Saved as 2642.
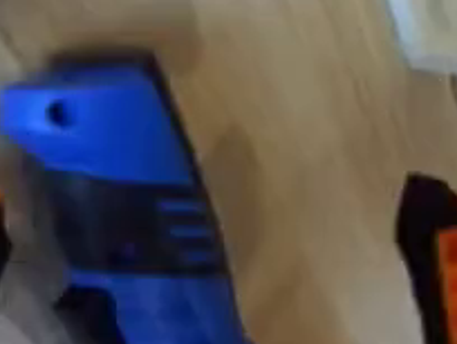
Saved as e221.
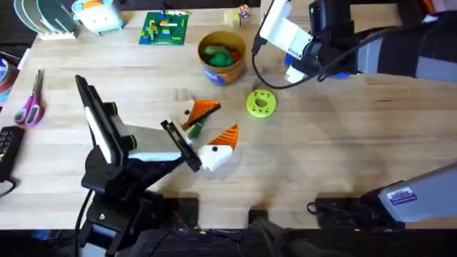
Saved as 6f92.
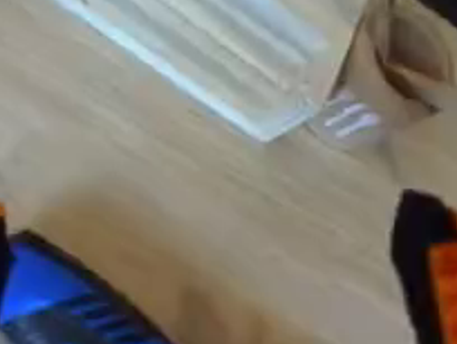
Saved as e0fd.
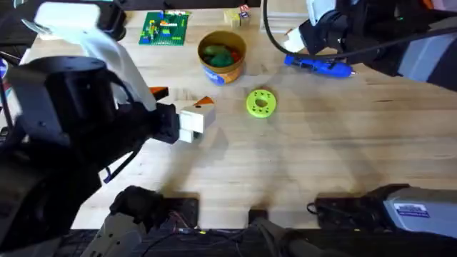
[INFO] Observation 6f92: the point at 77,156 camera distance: 39 cm.
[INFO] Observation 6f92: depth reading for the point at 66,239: 37 cm.
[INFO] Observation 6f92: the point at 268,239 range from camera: 43 cm.
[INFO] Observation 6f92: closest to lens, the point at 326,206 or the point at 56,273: The point at 56,273.
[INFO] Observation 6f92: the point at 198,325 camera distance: 39 cm.
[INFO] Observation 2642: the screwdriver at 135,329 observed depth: 22 cm.
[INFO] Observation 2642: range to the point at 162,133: 21 cm.
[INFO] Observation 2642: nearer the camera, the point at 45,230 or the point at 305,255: The point at 45,230.
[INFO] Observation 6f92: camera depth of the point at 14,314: 32 cm.
